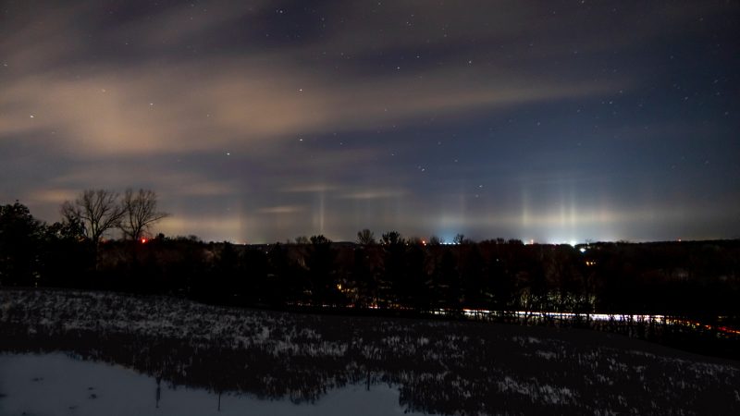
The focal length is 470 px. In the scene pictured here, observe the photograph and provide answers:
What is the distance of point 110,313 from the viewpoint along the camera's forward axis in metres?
31.8

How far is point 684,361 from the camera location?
102 feet

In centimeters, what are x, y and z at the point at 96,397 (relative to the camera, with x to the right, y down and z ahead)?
(-750, 519, 1290)

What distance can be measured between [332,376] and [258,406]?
4.43m

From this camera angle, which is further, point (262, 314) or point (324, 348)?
point (262, 314)

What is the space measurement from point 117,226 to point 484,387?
77.8 m

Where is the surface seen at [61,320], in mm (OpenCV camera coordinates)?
(-17612, 6416, 26828)

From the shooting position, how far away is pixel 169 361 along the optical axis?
18.0 metres

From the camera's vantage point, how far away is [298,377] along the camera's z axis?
16.8 meters

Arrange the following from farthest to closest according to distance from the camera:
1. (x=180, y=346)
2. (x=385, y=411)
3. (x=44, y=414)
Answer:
1. (x=180, y=346)
2. (x=385, y=411)
3. (x=44, y=414)

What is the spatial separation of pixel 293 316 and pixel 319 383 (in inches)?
982

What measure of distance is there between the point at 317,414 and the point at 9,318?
22289 mm

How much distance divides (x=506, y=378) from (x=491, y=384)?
6.03 ft

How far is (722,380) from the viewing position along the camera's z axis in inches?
1019

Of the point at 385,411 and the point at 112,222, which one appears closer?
the point at 385,411

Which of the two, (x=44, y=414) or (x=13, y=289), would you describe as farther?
(x=13, y=289)

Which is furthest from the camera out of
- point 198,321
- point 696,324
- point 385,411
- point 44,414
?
point 696,324

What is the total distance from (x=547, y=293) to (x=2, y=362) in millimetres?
74230

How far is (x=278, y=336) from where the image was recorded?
27.9m

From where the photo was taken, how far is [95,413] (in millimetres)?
11703

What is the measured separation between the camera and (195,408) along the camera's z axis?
1279 centimetres

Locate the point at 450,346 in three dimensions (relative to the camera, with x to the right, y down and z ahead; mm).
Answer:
(4704, 8129, 27625)

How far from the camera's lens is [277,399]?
14.0 m
